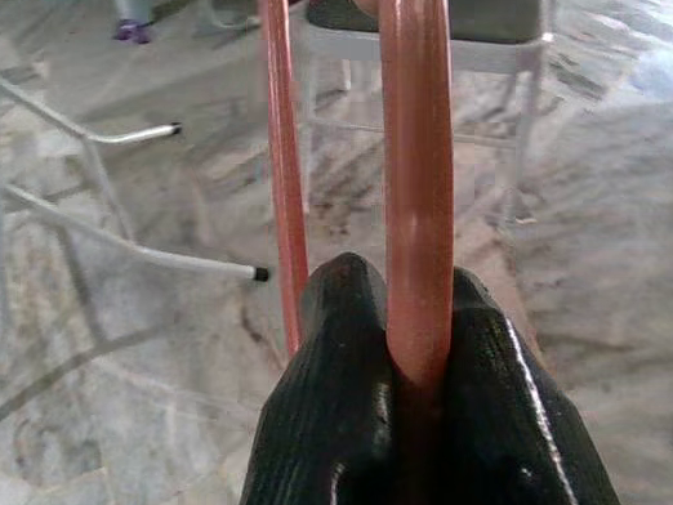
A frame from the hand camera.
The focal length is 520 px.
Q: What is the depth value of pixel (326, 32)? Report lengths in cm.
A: 73.7 cm.
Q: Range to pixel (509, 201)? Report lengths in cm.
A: That's 98.8 cm.
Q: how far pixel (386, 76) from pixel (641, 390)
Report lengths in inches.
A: 36.0 in
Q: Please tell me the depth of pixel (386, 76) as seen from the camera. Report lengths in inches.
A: The camera is 2.7 in from pixel (386, 76).
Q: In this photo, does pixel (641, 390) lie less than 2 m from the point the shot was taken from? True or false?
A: True
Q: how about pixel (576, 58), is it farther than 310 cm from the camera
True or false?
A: False
